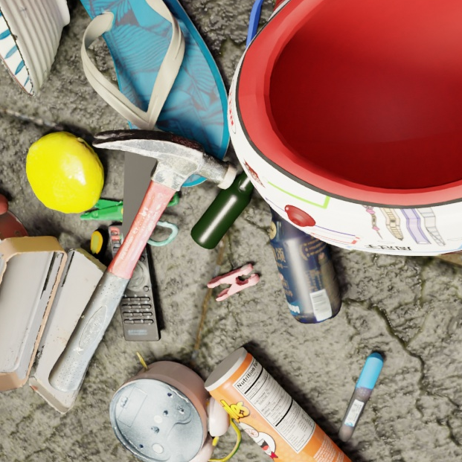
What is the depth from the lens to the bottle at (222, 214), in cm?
71.0
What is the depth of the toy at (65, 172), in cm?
75.3
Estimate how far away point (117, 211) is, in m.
0.751
